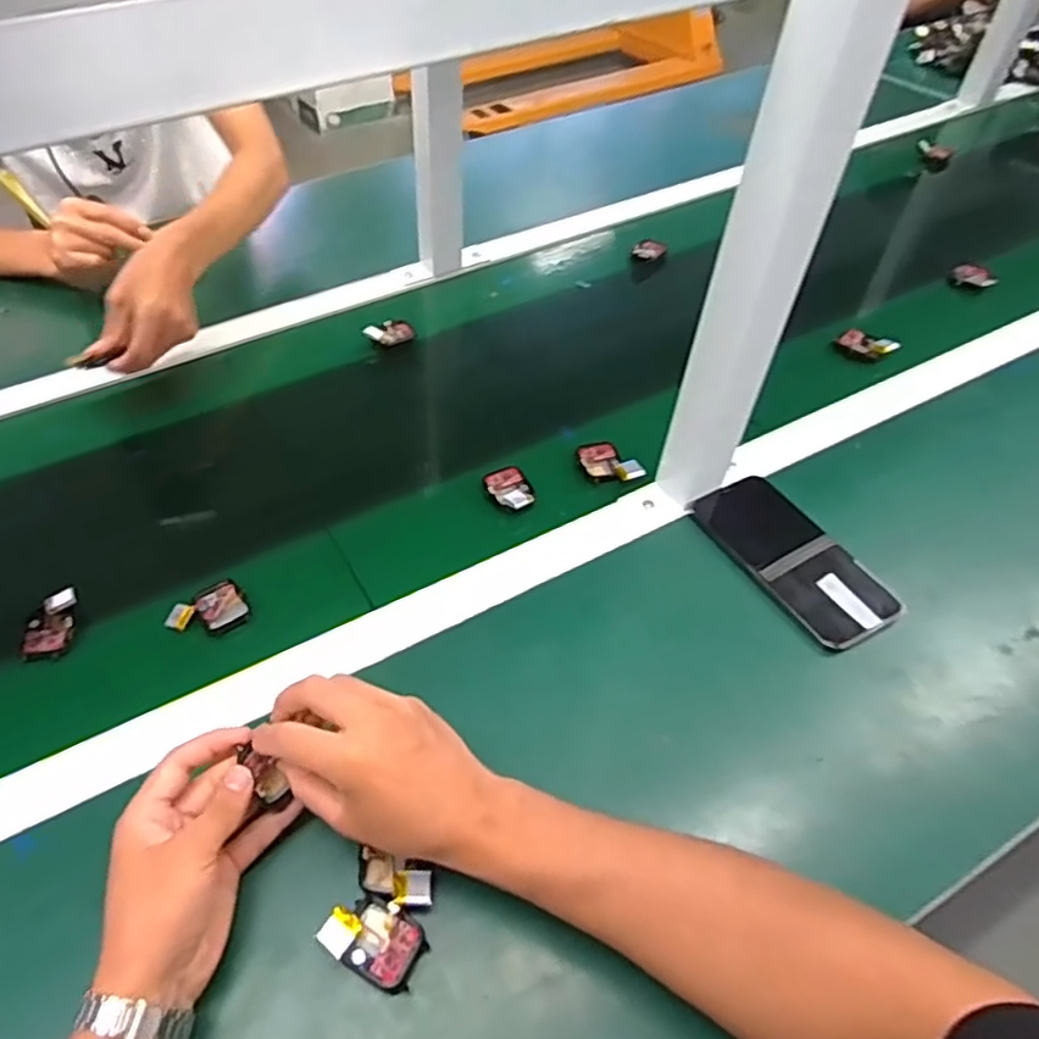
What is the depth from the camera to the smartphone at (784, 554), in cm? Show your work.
Edges: (719, 490), (873, 635)
Actual span across the view ~ 16.8 cm
Span in the image = sqrt((873 - 719)**2 + (635 - 490)**2) = 212 px
Focal length ~ 730 px
Distance from the camera = focal length * actual span / span in the image = 730 * 16.8 / 212 = 57.8 cm
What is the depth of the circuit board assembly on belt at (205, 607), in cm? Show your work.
Edges: (167, 629), (242, 590)
Actual span across the view ~ 6.5 cm
Span in the image = sqrt((242 - 167)**2 + (629 - 590)**2) = 85 px
Distance from the camera = focal length * actual span / span in the image = 730 * 6.5 / 85 = 55.8 cm
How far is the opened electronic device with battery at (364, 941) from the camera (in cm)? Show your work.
Edges: (332, 910), (414, 966)
Actual span across the view ~ 5.6 cm
Span in the image = sqrt((414 - 332)**2 + (966 - 910)**2) = 99 px
Distance from the camera = focal length * actual span / span in the image = 730 * 5.6 / 99 = 41.3 cm
